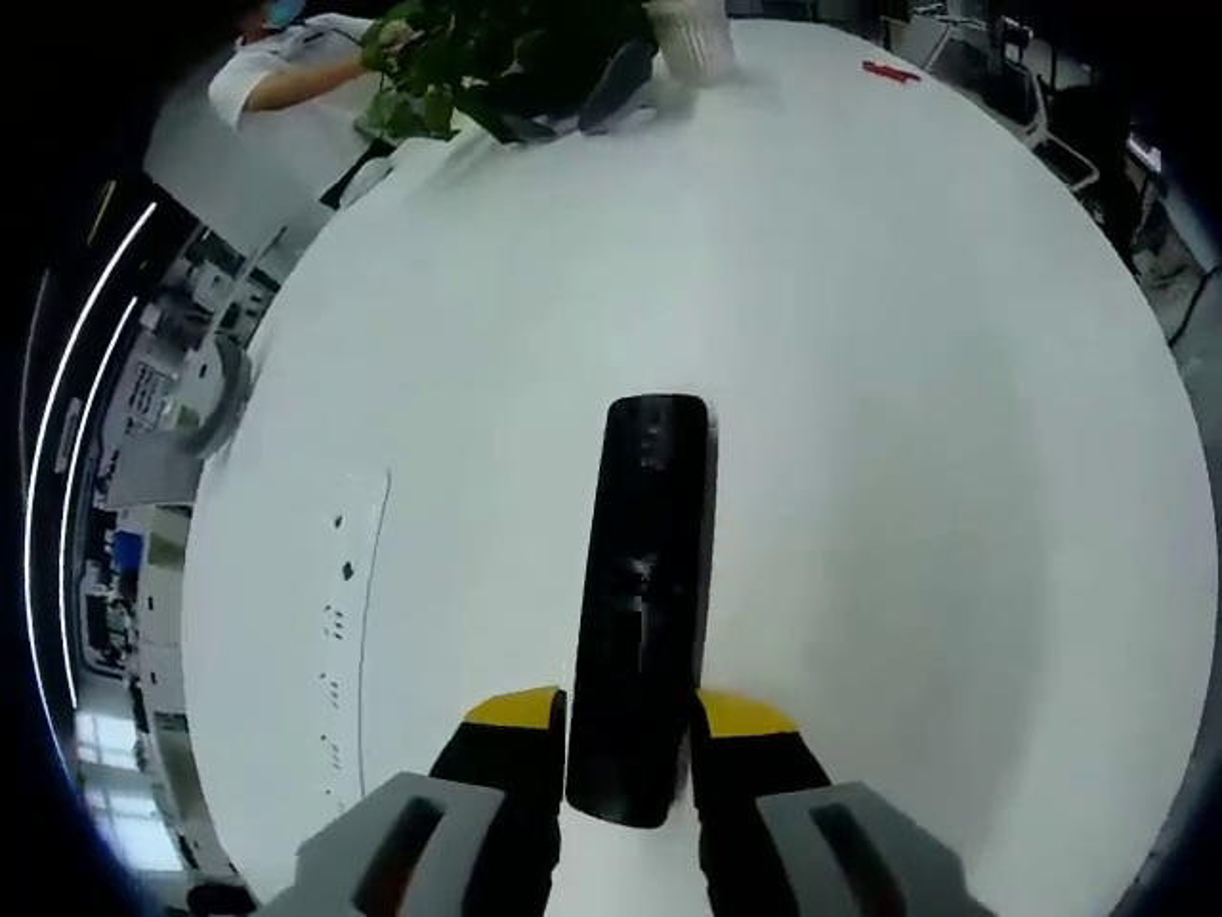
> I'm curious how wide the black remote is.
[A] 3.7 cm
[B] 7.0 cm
A
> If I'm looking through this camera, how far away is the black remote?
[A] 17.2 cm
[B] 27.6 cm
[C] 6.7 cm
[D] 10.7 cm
D
